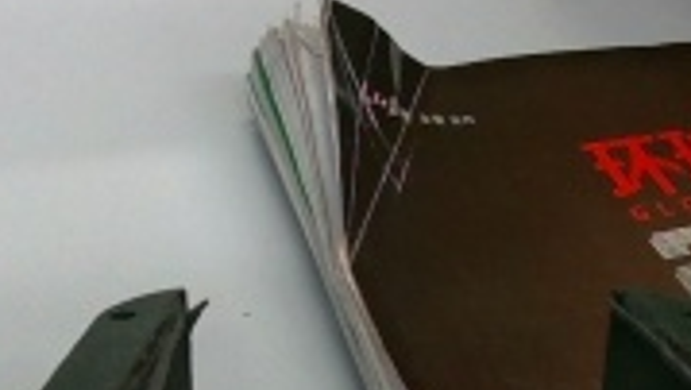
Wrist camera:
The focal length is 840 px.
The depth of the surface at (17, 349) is 0.134 m.
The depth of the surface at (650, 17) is 0.245 m.
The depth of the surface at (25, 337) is 0.136 m.
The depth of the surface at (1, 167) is 0.165 m.
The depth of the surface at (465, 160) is 0.177 m.
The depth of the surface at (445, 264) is 0.154 m.
